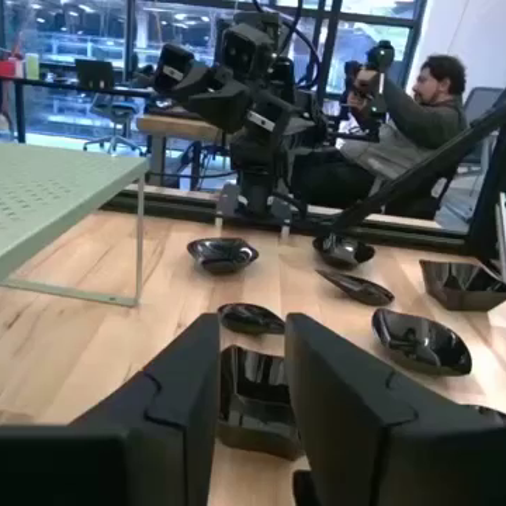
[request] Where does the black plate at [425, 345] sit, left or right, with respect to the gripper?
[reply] The black plate at [425, 345]? right.
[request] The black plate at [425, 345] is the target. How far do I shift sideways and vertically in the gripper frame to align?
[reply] Move the gripper 182 mm right and 161 mm down.
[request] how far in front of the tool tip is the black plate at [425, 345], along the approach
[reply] 267 mm more.
